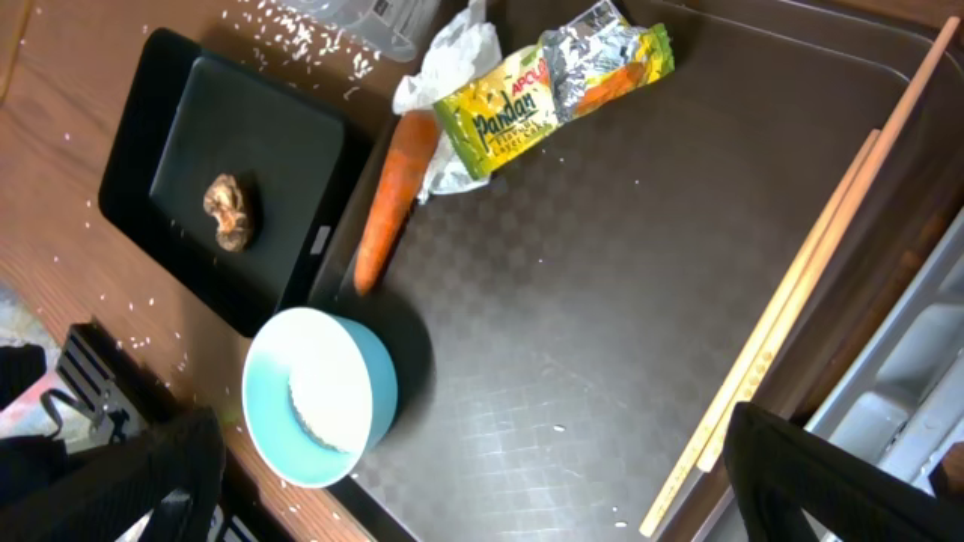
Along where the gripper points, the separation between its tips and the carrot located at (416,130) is 10.2 in.
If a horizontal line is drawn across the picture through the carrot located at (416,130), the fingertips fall below it.
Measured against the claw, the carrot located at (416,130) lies left.
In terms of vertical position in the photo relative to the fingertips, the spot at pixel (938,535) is further down.
